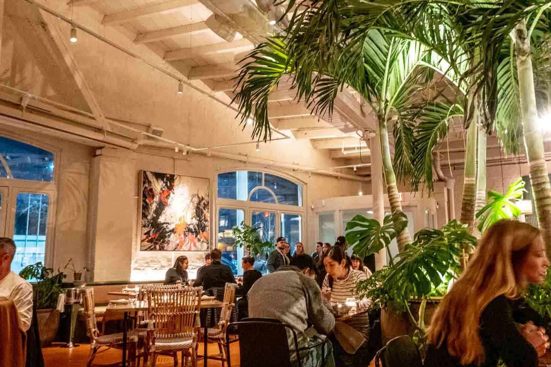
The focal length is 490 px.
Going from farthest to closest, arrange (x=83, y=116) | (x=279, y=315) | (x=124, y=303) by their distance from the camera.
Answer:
(x=83, y=116) > (x=124, y=303) > (x=279, y=315)

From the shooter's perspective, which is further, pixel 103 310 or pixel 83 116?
pixel 83 116

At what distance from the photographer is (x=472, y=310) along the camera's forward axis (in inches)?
69.8

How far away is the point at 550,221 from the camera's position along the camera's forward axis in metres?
2.88

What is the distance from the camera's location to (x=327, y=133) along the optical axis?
13.0m

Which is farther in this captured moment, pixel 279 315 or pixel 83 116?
pixel 83 116

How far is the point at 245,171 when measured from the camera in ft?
41.7

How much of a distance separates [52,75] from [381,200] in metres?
5.75

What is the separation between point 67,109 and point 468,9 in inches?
278

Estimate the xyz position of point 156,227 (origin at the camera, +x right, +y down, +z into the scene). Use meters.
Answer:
(-2.40, 0.89, 10.13)

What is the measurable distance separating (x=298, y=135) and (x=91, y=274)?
6.60 metres

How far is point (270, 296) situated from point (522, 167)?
1209 cm

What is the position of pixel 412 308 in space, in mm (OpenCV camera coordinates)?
(1041, 944, 3701)

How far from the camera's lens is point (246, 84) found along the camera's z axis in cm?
421

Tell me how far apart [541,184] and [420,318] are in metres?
1.25

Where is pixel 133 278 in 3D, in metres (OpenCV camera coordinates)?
(-2.74, 1.85, 9.70)

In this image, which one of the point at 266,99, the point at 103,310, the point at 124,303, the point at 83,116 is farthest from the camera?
the point at 83,116

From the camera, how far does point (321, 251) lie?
28.4ft

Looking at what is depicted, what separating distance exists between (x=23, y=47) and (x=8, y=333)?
6.08m

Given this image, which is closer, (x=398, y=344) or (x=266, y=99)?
(x=398, y=344)

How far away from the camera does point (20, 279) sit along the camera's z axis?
12.1ft

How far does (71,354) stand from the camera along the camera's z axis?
6783 mm

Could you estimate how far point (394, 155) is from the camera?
5127mm
